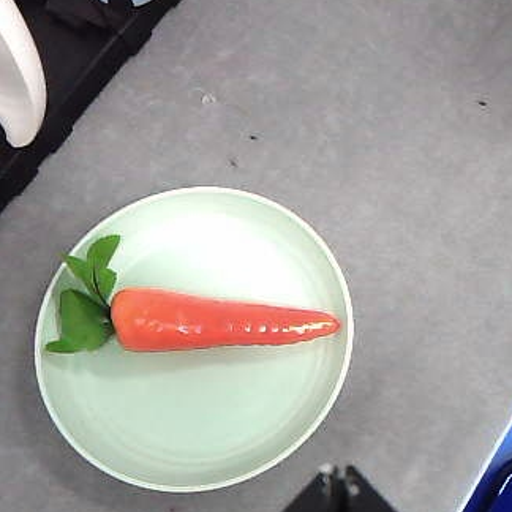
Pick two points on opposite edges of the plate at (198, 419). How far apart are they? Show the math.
True span ≈ 20.2 cm
Edge pixels: (193, 188), (193, 490)
Span in the image = 490 − 188 = 302 px
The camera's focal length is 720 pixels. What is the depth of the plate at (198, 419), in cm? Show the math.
Depth = focal length × true span ÷ span in the image = 720 × 20.2 ÷ 302 = 48.2 cm
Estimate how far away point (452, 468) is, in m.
0.443
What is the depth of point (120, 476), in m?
0.438
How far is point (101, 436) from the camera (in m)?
0.456
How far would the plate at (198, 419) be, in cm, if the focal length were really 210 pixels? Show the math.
Depth = focal length × true span ÷ span in the image = 210 × 20.2 ÷ 302 = 14.0 cm
